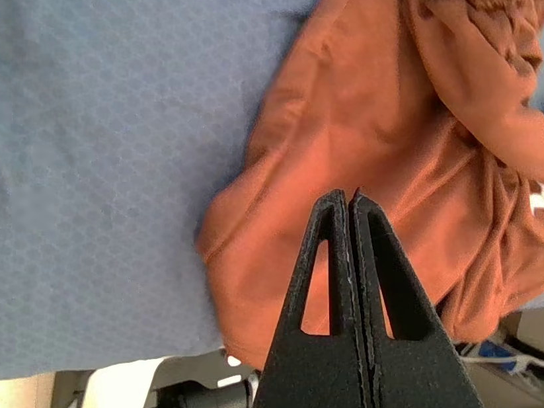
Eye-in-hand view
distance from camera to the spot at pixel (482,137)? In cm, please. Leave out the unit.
29.7

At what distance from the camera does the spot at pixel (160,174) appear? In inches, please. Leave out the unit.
9.4

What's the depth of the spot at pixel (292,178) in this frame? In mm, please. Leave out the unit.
250

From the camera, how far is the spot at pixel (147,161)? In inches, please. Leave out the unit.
9.2

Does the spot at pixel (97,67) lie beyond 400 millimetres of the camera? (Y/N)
N.

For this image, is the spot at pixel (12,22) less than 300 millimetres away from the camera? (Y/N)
Y.

